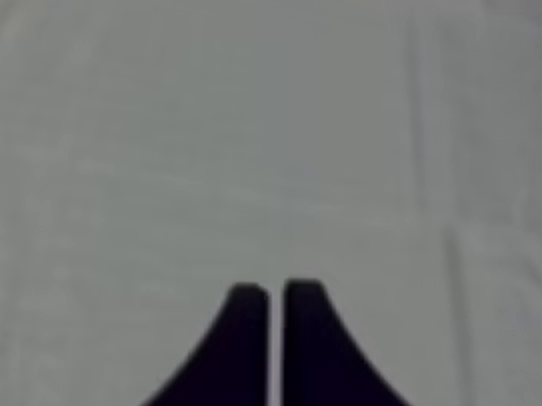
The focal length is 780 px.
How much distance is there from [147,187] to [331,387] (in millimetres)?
262

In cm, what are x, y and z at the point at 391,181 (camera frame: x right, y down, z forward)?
(5.7, -1.0, 36.5)

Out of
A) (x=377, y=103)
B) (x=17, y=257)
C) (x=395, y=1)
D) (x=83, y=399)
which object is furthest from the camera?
(x=395, y=1)

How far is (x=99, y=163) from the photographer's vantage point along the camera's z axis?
34.1 centimetres

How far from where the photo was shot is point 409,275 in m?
0.332

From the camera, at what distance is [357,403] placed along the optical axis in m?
0.078

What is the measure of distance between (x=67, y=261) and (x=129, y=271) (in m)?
0.026

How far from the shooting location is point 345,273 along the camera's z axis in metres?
0.326

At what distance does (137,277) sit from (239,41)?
0.159 m

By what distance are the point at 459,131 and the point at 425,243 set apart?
7.9cm

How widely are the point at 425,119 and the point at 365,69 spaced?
43mm

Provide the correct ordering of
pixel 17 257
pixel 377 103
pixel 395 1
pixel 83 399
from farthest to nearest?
pixel 395 1
pixel 377 103
pixel 17 257
pixel 83 399

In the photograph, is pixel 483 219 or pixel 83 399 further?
pixel 483 219

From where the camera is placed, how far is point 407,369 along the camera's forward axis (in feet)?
0.995

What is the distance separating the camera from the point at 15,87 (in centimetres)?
36.1

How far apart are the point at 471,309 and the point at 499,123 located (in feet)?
0.410

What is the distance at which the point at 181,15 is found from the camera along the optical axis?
1.356 ft

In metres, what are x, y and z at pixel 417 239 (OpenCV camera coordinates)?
(0.065, 0.016, 0.345)

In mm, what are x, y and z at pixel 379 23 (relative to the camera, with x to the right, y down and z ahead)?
(62, -104, 438)

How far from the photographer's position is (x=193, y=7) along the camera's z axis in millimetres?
421

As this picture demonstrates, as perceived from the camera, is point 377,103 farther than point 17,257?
Yes

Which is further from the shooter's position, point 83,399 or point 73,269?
point 73,269

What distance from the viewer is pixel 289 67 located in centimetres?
40.1
